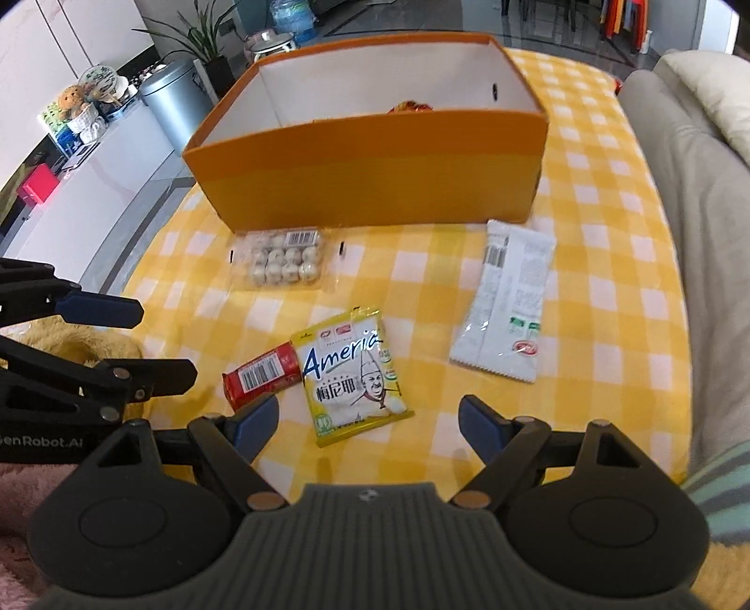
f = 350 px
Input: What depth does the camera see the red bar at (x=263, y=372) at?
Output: 0.249 m
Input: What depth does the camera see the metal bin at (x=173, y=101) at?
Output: 1.018 m
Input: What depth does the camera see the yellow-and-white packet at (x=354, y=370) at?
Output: 0.232 m
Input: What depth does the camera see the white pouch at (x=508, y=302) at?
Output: 0.247 m
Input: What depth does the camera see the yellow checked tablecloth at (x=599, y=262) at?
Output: 0.260 m
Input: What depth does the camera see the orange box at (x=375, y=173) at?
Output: 0.261 m
